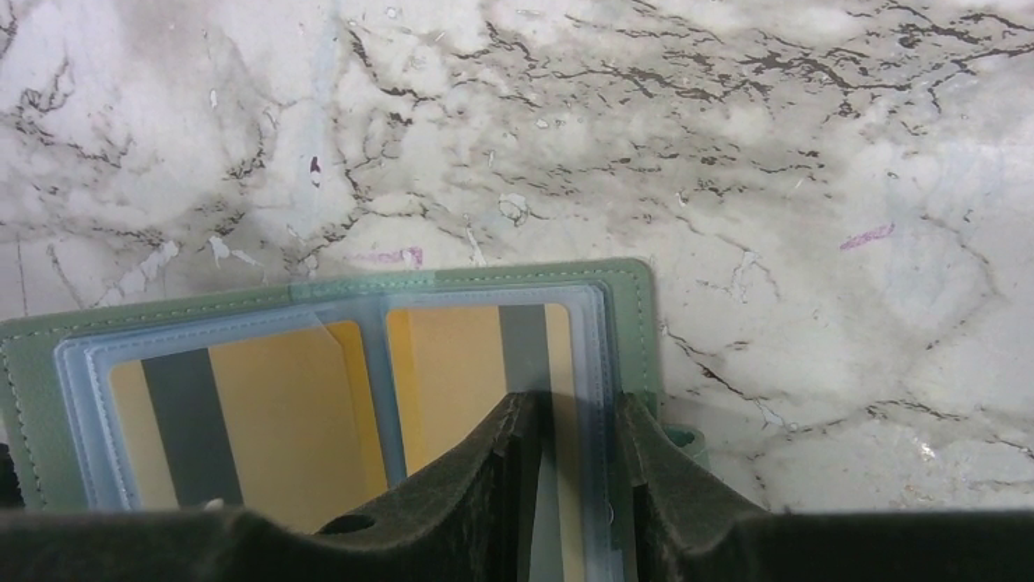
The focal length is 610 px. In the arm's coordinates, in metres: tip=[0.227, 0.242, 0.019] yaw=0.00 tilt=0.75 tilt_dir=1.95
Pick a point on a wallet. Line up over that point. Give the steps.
Wallet: pixel (268, 399)
Spot straight below the gripper: (574, 406)
Offset right in the image: about -0.073 m
Offset up in the image: about 0.001 m
Image right, in the arm's axes = (cos(yaw), sin(yaw)) = (cos(0.00), sin(0.00)) = (1.000, 0.000)
Image up, in the arm's axes = (-sin(yaw), cos(yaw)) = (0.000, 1.000)
Move = offset right * image right + offset up * image up = -0.073 * (1.000, 0.000) + 0.001 * (0.000, 1.000) = (-0.073, 0.001) m
Target = tip + move = (0.227, 0.242) + (-0.073, 0.001) = (0.154, 0.243) m
Distance to move = sqrt((-0.073)^2 + 0.001^2) = 0.073 m
Lined up to begin with (within 0.02 m)? 0.073 >= 0.02, so no
